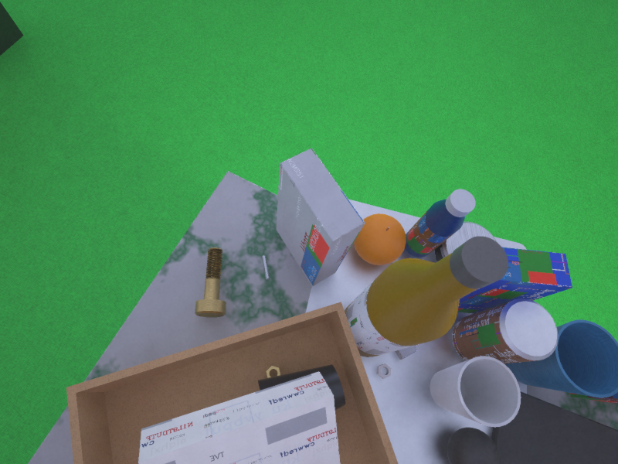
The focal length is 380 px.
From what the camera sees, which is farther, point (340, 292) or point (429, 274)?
point (340, 292)

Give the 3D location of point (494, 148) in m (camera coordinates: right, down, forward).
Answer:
(0.772, -0.350, 1.581)

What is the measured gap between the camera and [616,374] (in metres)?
0.418

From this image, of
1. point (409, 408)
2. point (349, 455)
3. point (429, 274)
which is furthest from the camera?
point (409, 408)

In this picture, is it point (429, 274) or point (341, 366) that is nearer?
point (429, 274)

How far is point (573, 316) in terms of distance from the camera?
1.335 m

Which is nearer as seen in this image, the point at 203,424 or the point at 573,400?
the point at 203,424

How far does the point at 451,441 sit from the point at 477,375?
0.270ft

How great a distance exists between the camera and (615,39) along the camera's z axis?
6.299 ft

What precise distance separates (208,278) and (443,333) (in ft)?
0.971

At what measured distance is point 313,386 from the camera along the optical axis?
0.377 metres

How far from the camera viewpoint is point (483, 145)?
1.581 meters

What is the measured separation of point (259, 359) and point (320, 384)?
12.6 cm

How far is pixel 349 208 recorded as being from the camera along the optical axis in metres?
0.375

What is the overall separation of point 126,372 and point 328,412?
0.699 ft

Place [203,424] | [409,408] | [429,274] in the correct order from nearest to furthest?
[429,274]
[203,424]
[409,408]

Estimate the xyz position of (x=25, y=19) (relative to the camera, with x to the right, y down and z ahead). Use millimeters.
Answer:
(-1183, -886, 1583)

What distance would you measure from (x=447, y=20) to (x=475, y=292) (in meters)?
1.856

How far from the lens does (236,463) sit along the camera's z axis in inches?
13.64

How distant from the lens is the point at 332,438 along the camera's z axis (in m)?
0.378

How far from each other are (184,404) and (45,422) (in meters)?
0.902

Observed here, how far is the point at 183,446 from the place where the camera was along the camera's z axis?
324 mm

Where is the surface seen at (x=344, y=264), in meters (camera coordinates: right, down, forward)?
(0.051, 0.047, 0.543)
